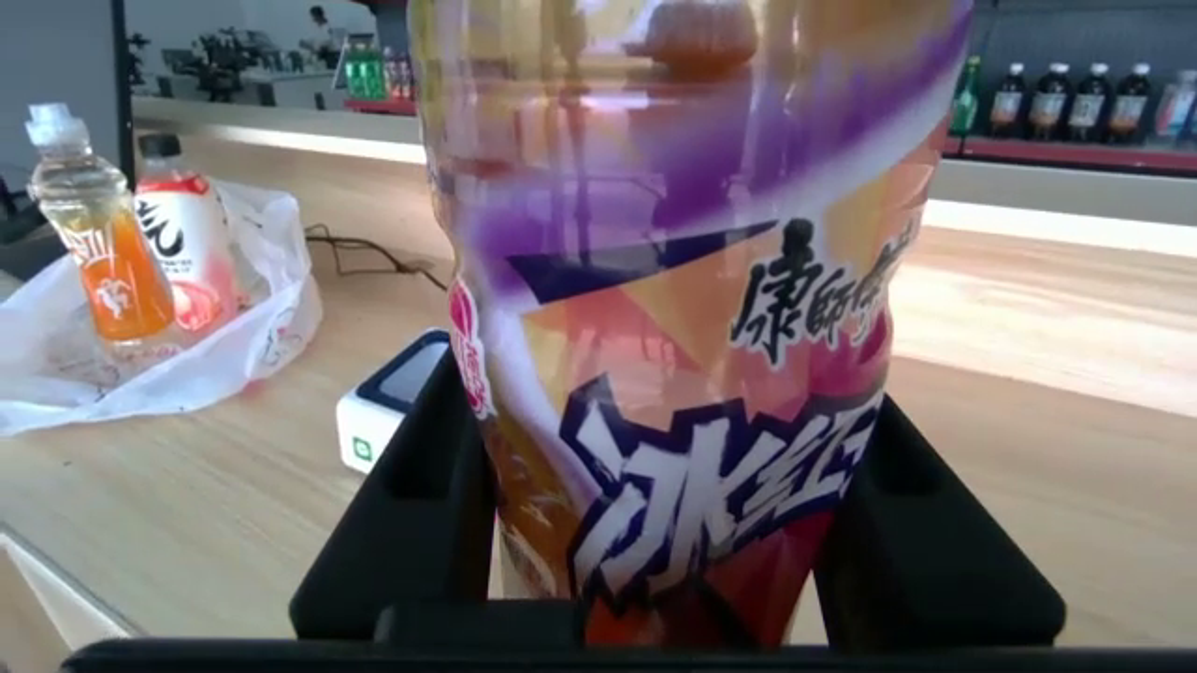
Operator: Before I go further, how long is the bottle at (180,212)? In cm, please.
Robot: The longest measurement of the bottle at (180,212) is around 16.5 cm.
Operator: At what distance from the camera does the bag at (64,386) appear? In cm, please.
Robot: From the lens, the bag at (64,386) is about 50.9 cm away.
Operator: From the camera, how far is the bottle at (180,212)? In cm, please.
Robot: The camera is separated from the bottle at (180,212) by 51.4 cm.
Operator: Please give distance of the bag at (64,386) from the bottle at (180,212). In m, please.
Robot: Going straight from the bag at (64,386) to the bottle at (180,212) covers 0.171 m.
